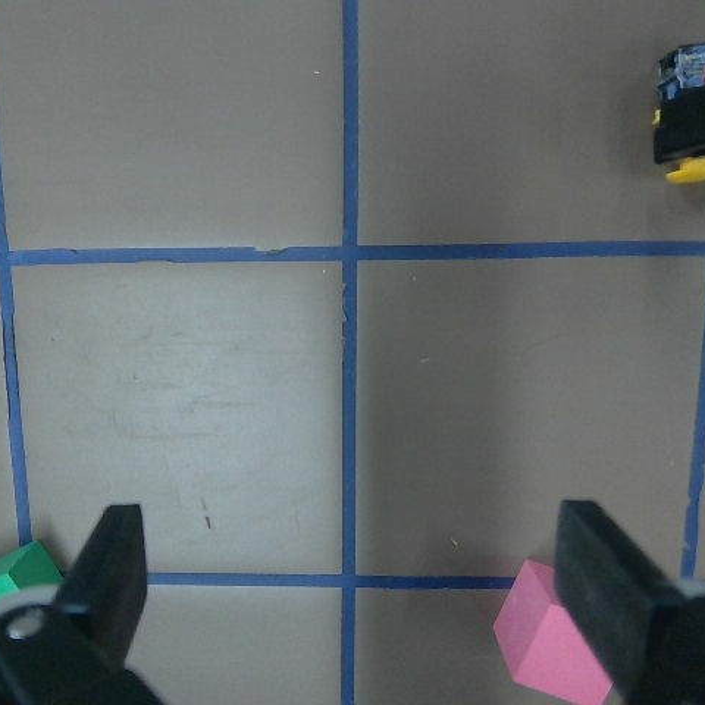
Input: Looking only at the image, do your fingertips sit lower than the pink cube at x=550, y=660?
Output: No.
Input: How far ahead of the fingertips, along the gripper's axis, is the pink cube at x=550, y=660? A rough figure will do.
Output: 9 inches from the fingertips.
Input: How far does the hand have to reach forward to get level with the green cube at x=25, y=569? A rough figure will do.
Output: About 12 inches along the axis.
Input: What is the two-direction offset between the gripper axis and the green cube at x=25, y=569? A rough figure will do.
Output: Move the gripper 8 inches to the left and 7 inches down.
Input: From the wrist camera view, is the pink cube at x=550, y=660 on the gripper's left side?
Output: No
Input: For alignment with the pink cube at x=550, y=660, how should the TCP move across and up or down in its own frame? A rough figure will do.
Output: The alignment correction needed for the pink cube at x=550, y=660 in the gripper's own frame is 6 inches to the right and 8 inches down.
